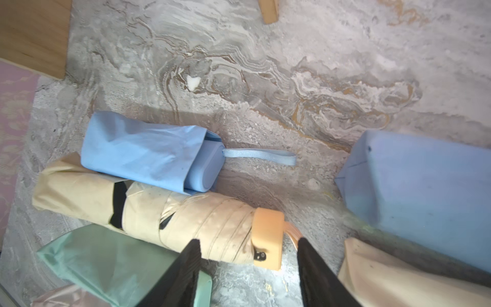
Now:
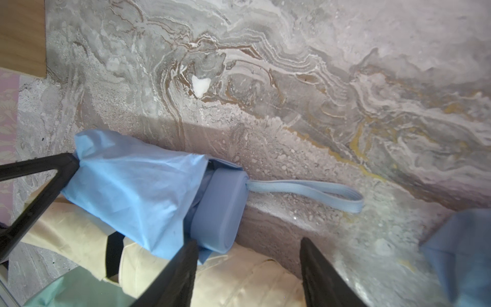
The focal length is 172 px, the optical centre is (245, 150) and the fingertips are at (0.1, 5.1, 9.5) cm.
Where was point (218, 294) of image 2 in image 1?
[197, 217]
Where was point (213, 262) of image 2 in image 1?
[195, 199]
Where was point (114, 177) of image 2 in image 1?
[126, 139]
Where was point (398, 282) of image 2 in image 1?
[323, 207]
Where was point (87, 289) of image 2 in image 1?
[91, 240]
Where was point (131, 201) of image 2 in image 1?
[140, 153]
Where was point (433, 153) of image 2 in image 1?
[339, 119]
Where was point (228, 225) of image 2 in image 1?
[206, 170]
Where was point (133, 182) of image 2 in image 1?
[142, 142]
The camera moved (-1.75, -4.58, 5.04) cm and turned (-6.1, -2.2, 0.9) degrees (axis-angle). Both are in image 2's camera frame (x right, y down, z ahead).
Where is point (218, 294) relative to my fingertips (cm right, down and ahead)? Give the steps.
In image 1: (197, 217)
Lens distortion: small
Without the rotation = (197, 217) rotated by (6.1, 2.2, -0.9) degrees = (206, 197)
Disparity in y = 197 - 294 = -97 px
Pixels from centre = 197 - 150 = 47 px
Depth = (focal length × move down - pixels from centre × move ahead) / disparity = (172 × (-4.58) - 47 × 5.04) / (-97) = (-787.76 - 236.88) / (-97) = -1024.64 / (-97) = 10.6 cm
Right of the camera ≈ -1.6 cm
Down from the camera ≈ 8.3 cm
Offset = (right, down, depth) - fingertips = (-1.6, 8.3, 10.6) - (0.1, 5.1, 9.5) = (-1.7, 3.2, 1.1) cm
If I closed now, would that point be between the fingertips? no
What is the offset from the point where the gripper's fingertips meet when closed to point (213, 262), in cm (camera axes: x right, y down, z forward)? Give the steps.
In image 1: (195, 199)
Lens distortion: small
Without the rotation = (195, 199) rotated by (6.1, 2.2, -0.9) degrees = (204, 180)
Disparity in y = 180 - 262 = -82 px
Pixels from centre = 180 - 150 = 30 px
Depth = (focal length × move down - pixels from centre × move ahead) / disparity = (172 × (-4.58) - 30 × 5.04) / (-82) = (-787.76 - 151.2) / (-82) = -938.96 / (-82) = 11.5 cm
Right of the camera ≈ -2.1 cm
Down from the camera ≈ 7.0 cm
Offset = (right, down, depth) - fingertips = (-2.1, 7.0, 11.5) - (0.1, 5.1, 9.5) = (-2.2, 1.9, 2.0) cm
If I closed now, would that point be between the fingertips? no
